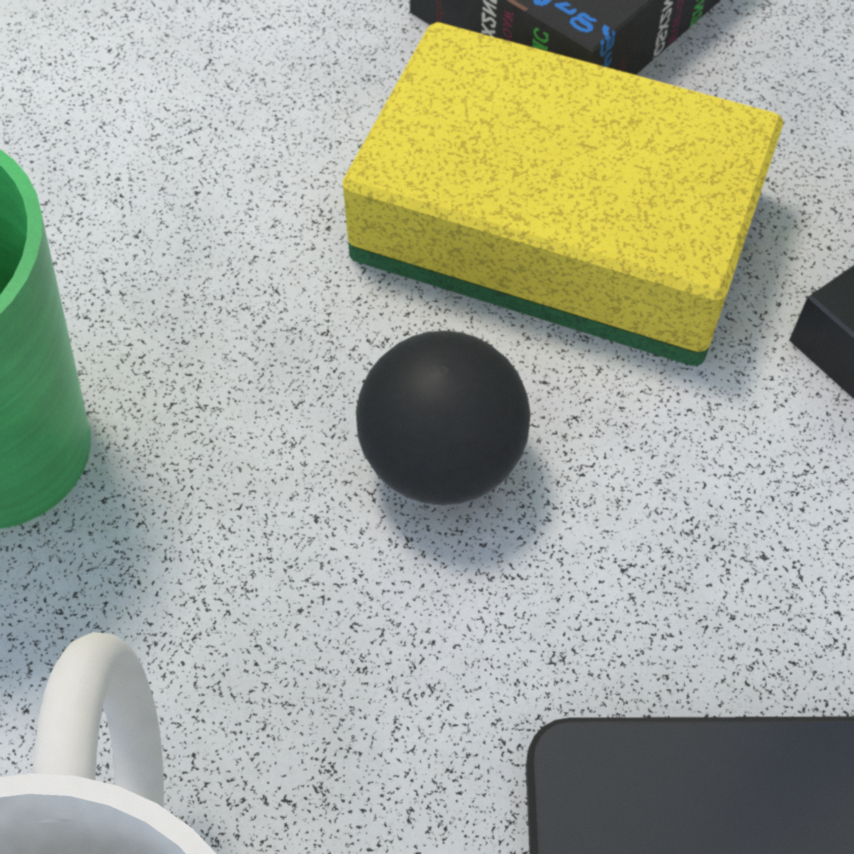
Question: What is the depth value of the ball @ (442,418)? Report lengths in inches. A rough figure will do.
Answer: ~11 in

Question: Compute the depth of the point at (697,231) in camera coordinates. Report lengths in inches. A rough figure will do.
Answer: ~13 in

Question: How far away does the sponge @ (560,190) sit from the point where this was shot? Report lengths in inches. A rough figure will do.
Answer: ~13 in

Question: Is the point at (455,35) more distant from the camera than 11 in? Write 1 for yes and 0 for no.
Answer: 1

